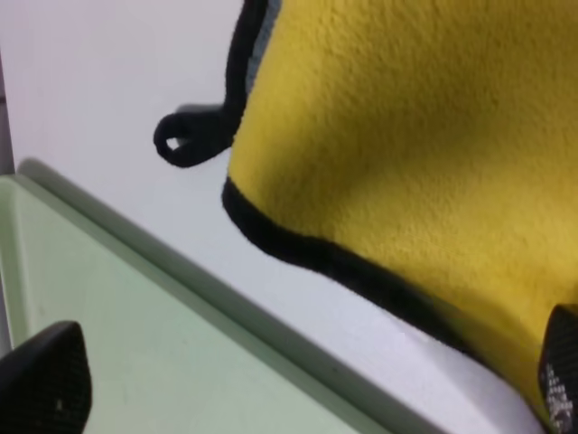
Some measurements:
Find the tray and give the pixel. column 136, row 353
Please tell me the depth of pixel column 386, row 410 as seen from the camera. Its depth is about 21 cm.
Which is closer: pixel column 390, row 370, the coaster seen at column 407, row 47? I can't tell, because I don't see any coaster.
